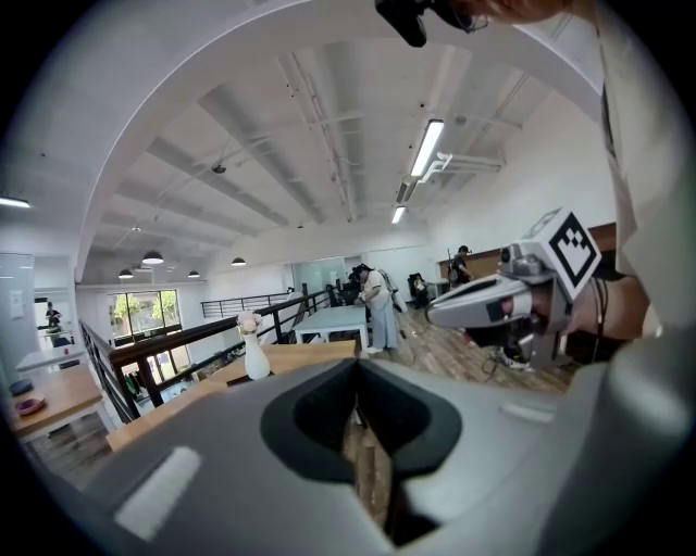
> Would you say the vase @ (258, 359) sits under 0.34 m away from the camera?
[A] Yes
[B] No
[B]
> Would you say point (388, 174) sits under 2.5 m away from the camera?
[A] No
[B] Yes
[A]
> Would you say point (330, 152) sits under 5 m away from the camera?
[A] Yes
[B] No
[A]
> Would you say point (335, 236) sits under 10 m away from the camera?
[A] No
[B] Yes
[B]
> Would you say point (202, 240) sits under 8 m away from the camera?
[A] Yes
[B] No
[A]
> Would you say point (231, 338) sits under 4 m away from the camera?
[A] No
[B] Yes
[A]
